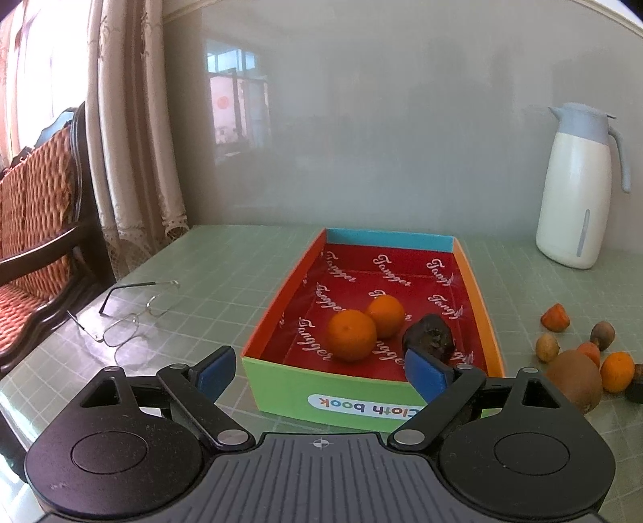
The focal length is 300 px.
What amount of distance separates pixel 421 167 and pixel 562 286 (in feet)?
1.034

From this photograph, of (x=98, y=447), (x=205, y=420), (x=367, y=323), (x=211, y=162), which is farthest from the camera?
(x=211, y=162)

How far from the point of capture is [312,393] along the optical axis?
0.588 ft

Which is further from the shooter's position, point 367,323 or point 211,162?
point 211,162

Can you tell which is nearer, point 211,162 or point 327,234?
point 327,234

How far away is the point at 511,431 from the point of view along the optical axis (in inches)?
2.20

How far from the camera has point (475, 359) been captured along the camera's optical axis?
21.2cm

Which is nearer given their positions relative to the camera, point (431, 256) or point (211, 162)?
point (431, 256)

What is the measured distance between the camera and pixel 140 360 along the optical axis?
0.844ft

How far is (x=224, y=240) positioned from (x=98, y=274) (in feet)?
1.329

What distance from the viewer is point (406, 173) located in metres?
0.512

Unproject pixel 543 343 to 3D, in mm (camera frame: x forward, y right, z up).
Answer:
(221, 207, -61)

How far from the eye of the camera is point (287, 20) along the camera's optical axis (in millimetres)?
417

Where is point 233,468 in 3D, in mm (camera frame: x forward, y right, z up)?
(50, -18, -38)

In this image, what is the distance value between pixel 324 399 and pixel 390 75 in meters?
0.516

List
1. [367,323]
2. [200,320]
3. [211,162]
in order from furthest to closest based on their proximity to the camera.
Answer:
1. [211,162]
2. [200,320]
3. [367,323]

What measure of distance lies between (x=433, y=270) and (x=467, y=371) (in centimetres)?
29.5

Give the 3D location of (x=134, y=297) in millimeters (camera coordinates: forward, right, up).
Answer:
(360, -261, -27)

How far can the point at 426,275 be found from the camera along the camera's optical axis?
1.229ft

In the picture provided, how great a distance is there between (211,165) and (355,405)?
1.969 feet

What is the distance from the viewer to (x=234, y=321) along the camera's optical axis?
31.5 cm

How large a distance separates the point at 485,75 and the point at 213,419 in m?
0.593

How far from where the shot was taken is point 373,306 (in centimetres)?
26.6
